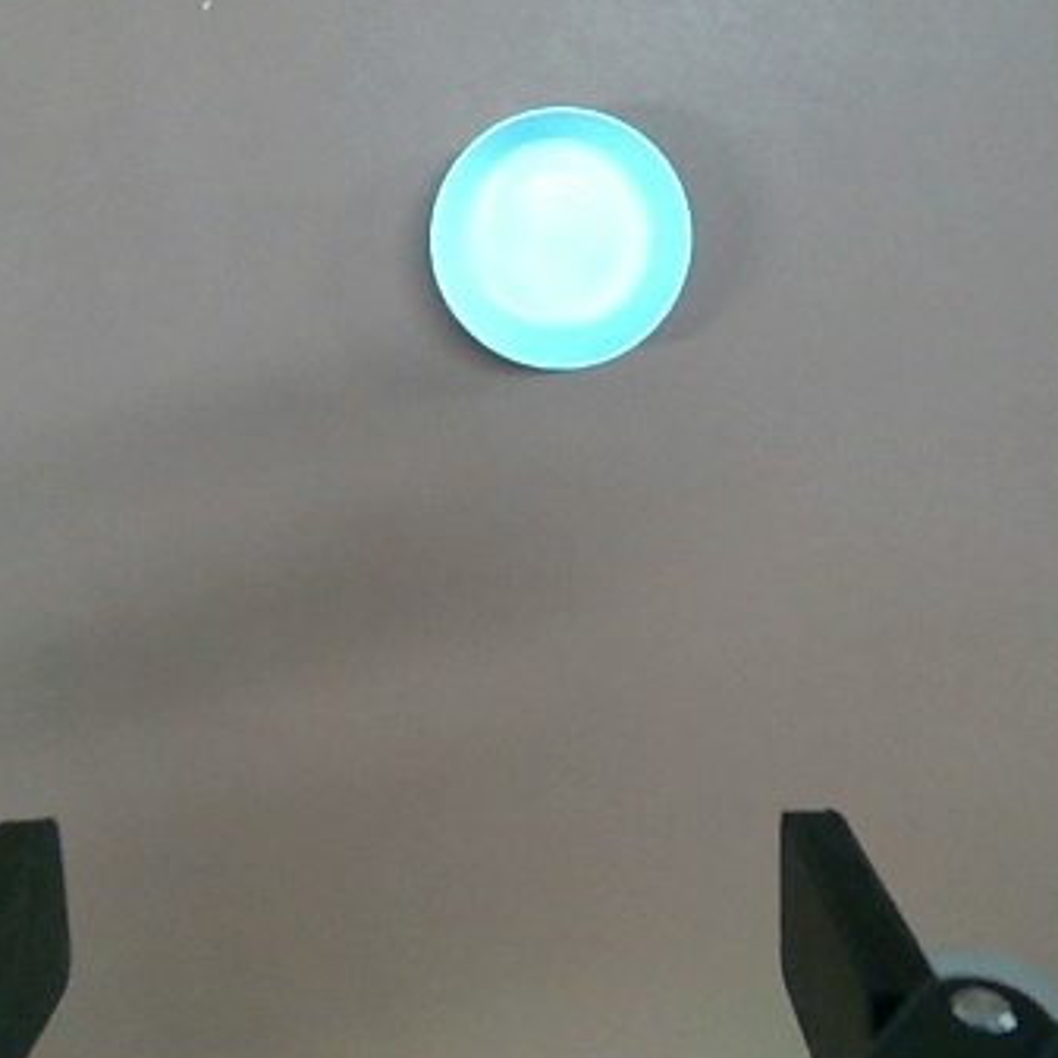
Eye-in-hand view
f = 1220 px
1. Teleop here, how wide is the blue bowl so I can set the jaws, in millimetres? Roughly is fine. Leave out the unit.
125
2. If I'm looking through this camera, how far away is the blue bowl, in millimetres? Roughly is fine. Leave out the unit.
596
